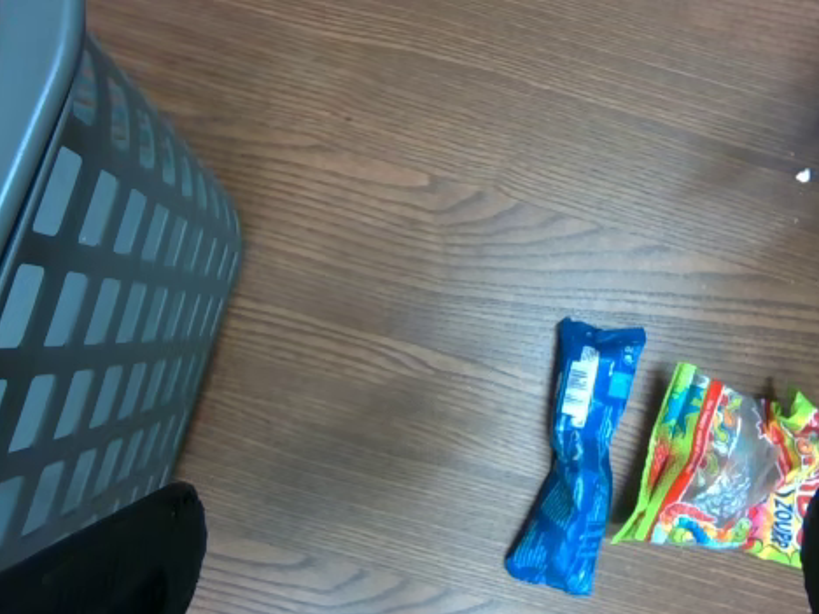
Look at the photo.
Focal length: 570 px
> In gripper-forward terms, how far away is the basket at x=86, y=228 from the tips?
roughly 0.122 m
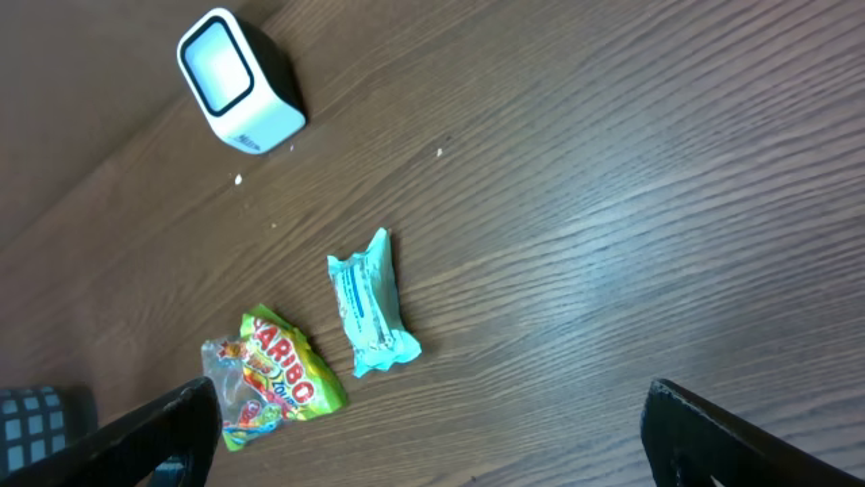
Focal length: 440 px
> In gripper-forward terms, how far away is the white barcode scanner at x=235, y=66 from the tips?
roughly 0.401 m
